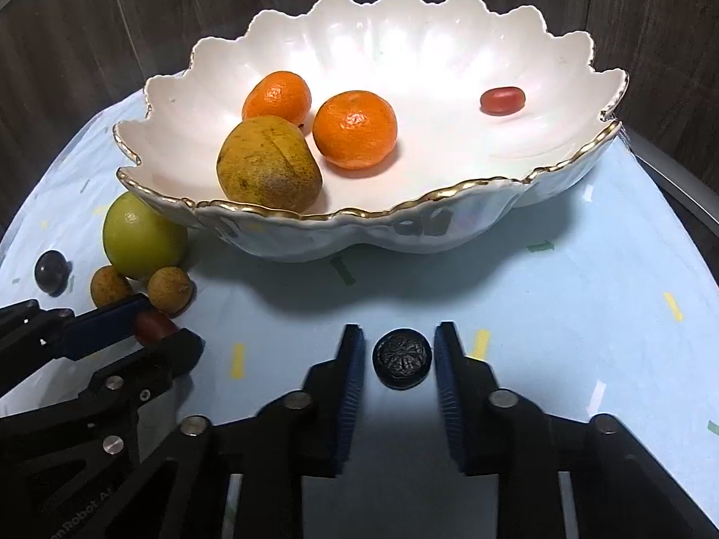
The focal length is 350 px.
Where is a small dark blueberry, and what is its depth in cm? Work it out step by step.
Position in the image: (403, 354)
Edges: (375, 372), (429, 345)
Apparent span = sqrt((429 - 375)^2 + (372 - 345)^2) = 60 px
Actual span: about 2.1 cm
Distance from the camera = focal length * actual span / apparent span = 350 * 2.1 / 60 = 12.2 cm
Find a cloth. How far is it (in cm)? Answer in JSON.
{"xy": [588, 298], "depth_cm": 13.2}
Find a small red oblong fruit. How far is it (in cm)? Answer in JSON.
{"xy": [497, 102], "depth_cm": 20.8}
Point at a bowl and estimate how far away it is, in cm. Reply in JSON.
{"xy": [460, 165], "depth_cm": 18.5}
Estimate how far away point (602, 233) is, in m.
0.15
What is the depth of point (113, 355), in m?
0.12
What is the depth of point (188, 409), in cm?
11.2
